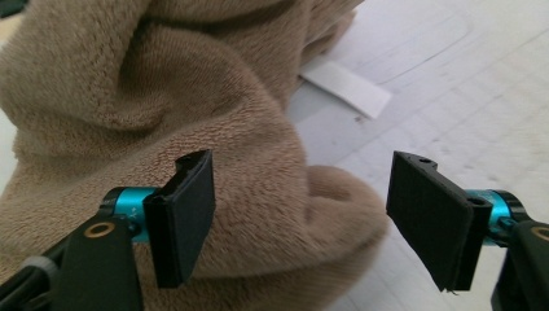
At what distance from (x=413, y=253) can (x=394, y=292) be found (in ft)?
0.076

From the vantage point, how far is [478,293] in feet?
0.449

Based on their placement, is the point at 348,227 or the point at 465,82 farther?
the point at 465,82

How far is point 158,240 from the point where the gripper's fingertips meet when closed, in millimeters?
60

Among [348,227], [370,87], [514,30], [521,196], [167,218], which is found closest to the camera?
[167,218]

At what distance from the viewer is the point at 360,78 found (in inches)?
8.34

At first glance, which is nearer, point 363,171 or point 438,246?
point 438,246

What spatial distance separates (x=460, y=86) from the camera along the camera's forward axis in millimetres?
206

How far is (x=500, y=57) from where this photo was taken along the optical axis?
221 mm

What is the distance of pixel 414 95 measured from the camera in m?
0.202

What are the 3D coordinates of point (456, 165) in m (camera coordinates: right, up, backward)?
(0.113, -0.006, -0.173)

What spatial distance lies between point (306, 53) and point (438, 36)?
0.117m

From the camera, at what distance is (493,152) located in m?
0.177

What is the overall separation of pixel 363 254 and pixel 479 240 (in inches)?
2.92

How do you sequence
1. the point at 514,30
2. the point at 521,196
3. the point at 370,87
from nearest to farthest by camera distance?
1. the point at 521,196
2. the point at 370,87
3. the point at 514,30

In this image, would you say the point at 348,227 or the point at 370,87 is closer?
the point at 348,227

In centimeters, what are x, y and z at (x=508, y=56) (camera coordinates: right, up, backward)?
(18.5, 7.9, -22.1)

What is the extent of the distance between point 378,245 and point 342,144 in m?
0.066

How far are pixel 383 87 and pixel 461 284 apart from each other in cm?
16.3

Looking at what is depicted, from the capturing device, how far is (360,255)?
13.3 centimetres

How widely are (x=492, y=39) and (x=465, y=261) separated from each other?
24.4 centimetres

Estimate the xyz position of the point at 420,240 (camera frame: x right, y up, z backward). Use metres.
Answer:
(0.044, -0.026, -0.084)

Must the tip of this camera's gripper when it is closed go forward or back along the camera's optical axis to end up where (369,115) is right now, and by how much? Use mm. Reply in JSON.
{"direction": "forward", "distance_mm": 80}

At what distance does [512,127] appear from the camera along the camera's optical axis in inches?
7.34

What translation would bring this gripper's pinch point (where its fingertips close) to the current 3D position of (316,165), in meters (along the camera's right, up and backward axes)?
(0.016, 0.002, -0.060)

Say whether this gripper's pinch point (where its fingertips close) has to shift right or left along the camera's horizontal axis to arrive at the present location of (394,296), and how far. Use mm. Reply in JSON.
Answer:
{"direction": "right", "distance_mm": 49}

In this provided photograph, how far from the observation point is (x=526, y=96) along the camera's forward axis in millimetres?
200
